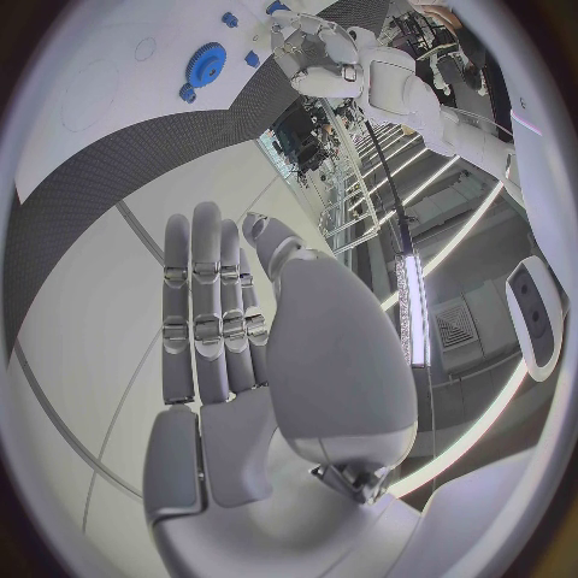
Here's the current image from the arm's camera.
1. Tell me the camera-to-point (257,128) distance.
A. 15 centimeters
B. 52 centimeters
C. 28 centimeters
B
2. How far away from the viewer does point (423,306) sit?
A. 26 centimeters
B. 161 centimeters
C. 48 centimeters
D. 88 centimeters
C
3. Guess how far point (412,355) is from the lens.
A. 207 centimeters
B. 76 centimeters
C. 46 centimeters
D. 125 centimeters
C
